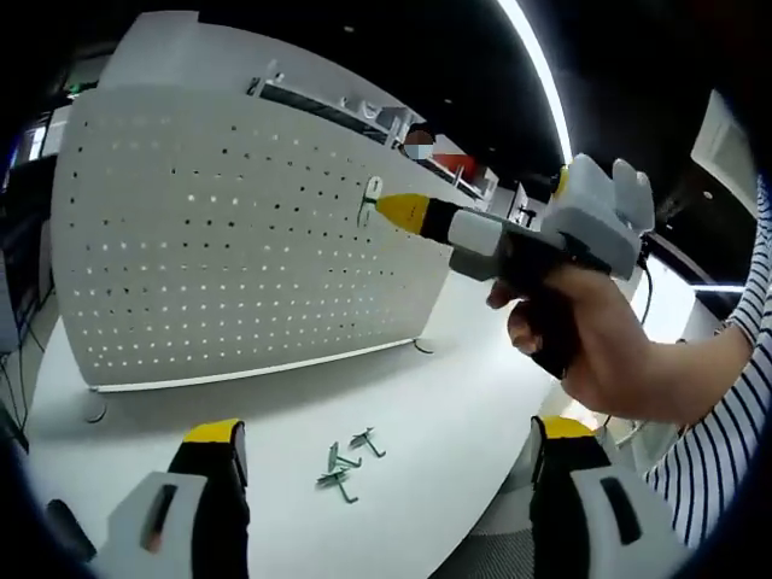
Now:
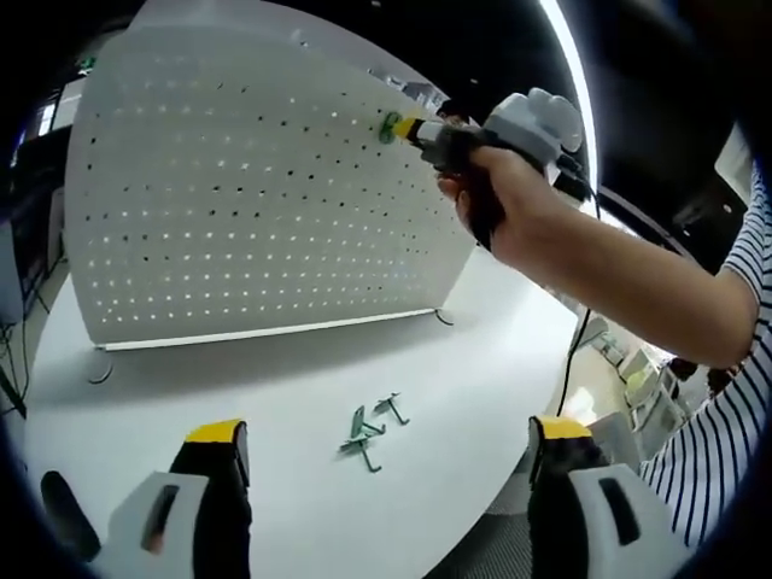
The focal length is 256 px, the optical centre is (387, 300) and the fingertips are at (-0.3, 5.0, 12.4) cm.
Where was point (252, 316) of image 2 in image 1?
[231, 360]
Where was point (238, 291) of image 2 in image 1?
[215, 337]
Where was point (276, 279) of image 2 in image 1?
[251, 324]
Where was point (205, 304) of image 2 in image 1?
[186, 350]
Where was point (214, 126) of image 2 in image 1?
[192, 188]
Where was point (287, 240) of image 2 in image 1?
[262, 289]
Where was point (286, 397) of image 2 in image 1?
[266, 435]
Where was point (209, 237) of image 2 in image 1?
[188, 290]
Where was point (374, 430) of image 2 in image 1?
[349, 464]
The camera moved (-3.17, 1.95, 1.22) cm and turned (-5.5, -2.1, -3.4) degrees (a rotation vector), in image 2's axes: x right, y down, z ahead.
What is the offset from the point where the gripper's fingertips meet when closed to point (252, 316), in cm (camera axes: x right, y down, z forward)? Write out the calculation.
Same point in image 1: (231, 360)
Lens distortion: too large to triangulate
Estimated depth ≈ 31.5 cm
Right of the camera ≈ -18.5 cm
Down from the camera ≈ 2.2 cm
Offset = (right, down, depth) - fingertips = (-18.5, 2.2, 31.5) - (-0.3, 5.0, 12.4) = (-18.2, -2.8, 19.1) cm
If I closed now, would that point be between the fingertips? no
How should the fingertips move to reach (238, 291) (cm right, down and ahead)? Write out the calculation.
Same point in image 1: (215, 337)
Lens distortion: too large to triangulate
Estimated depth ≈ 27.9 cm
Right of the camera ≈ -18.6 cm
Down from the camera ≈ -1.2 cm
Offset = (right, down, depth) - fingertips = (-18.6, -1.2, 27.9) - (-0.3, 5.0, 12.4) = (-18.3, -6.2, 15.5) cm
If I closed now, would that point be between the fingertips? no
